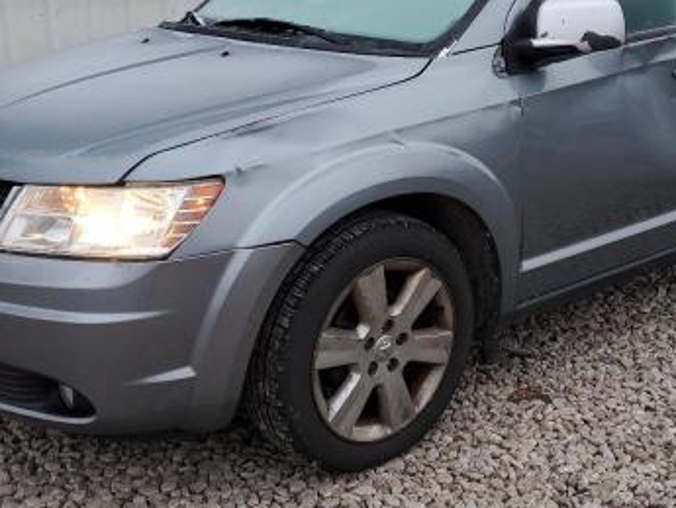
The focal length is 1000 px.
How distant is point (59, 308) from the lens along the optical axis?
8.13 ft

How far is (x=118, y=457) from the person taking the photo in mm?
3150

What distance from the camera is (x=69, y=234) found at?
2508mm

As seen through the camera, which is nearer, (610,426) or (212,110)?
(212,110)

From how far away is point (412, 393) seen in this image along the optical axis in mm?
3039

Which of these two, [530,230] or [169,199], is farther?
[530,230]

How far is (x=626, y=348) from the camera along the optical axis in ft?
12.3

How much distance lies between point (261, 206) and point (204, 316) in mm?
306

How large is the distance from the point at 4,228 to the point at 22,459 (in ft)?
2.96

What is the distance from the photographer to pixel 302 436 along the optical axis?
2764 millimetres

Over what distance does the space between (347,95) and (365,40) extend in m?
0.43

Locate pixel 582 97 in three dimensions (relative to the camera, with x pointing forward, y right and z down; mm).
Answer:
(3155, 786, -503)

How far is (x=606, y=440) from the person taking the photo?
3.13 meters

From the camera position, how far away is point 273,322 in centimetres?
265

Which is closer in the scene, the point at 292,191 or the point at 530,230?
the point at 292,191

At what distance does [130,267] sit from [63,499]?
87 centimetres

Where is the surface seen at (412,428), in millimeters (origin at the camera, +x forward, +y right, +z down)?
(3028, 224, 519)

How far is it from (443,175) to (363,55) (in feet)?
1.53

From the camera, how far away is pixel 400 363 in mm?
2929

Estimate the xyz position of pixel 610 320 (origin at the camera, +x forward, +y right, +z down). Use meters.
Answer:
(4.01, 1.10, 0.27)

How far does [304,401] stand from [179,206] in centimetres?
64
